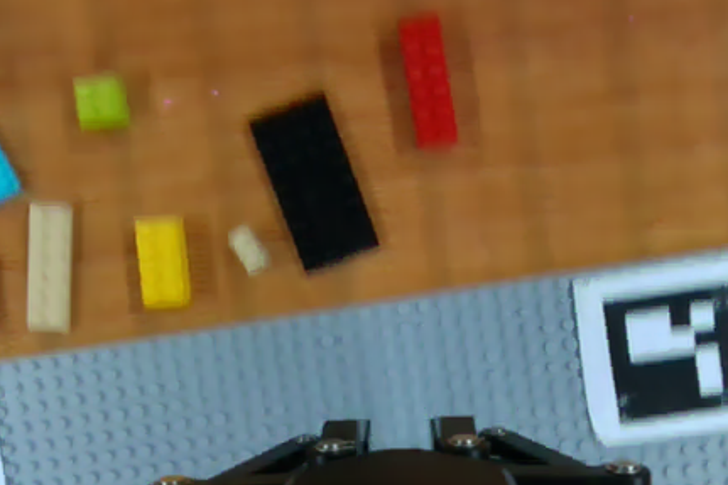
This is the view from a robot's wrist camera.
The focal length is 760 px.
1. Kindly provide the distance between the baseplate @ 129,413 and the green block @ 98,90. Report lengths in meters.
~0.140 meters
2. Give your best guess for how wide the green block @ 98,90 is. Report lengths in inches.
~0.8 inches
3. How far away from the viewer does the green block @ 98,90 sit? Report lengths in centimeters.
~32.7 centimeters
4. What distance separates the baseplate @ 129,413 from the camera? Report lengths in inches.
~13.2 inches
